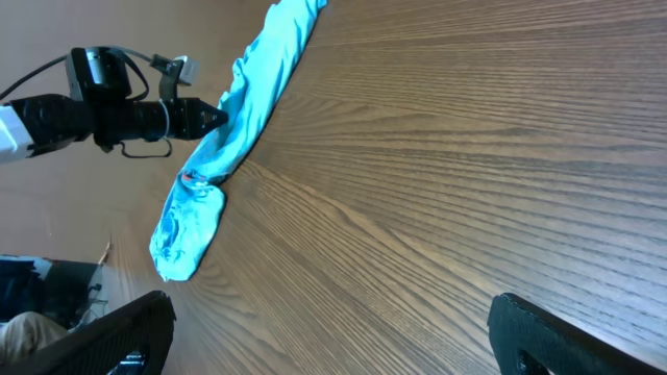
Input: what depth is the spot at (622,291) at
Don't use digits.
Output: One hundred ninety-five millimetres.
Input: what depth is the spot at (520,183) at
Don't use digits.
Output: Two hundred fifty-five millimetres.
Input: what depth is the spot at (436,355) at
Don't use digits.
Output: Two hundred forty-nine millimetres.
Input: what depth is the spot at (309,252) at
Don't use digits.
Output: Three hundred seventy-eight millimetres.
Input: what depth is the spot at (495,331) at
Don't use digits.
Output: Ninety-two millimetres.
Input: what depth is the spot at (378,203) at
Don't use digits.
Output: Three hundred thirty-nine millimetres.
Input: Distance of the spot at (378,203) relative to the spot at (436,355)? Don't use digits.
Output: One hundred forty-four millimetres.
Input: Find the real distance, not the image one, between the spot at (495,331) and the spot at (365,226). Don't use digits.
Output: Two hundred forty-seven millimetres.
